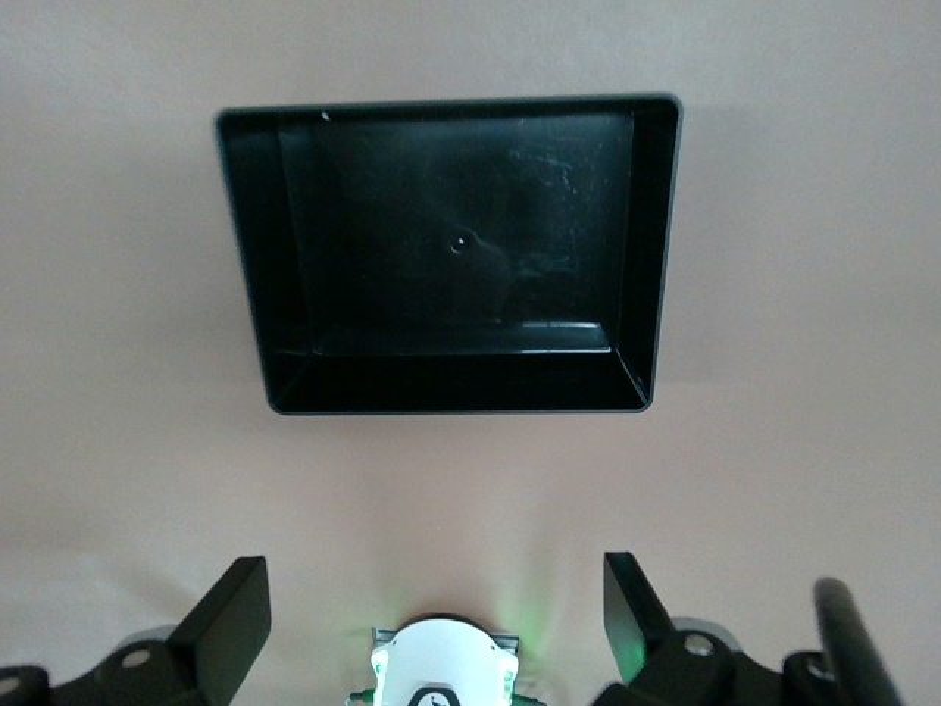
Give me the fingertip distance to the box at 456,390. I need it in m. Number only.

0.344

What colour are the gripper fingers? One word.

Black

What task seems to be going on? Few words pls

Unclear, maybe approaching an empty container

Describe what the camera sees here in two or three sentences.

An empty black rectangular tray or bin with rounded corners sits on a plain pale beige-grey surface. Two black gripper fingers come in from the bottom left and right, with a white rounded piece between them and a green glow next to it. Nothing else is on the surface.

